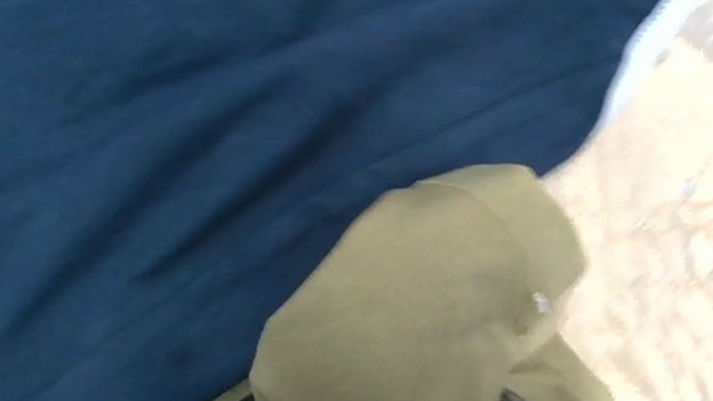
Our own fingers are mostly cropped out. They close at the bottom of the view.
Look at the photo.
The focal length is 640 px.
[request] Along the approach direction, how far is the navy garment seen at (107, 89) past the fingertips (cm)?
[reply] 3.4
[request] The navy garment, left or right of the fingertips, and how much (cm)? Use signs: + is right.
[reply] -5.6
